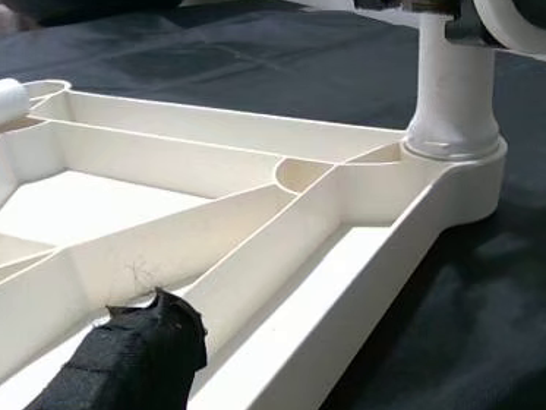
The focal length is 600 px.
The depth at the spot at x=47, y=300 is 22.6 cm.
The depth at the spot at x=27, y=92 is 41.7 cm.
The depth at the spot at x=76, y=133 is 38.2 cm.
The depth at the spot at x=513, y=381 is 19.4 cm.
The depth at the spot at x=87, y=340 is 8.2 cm.
The depth at the spot at x=340, y=311 is 18.2 cm.
The range from the camera to the spot at x=543, y=280 is 23.9 cm.
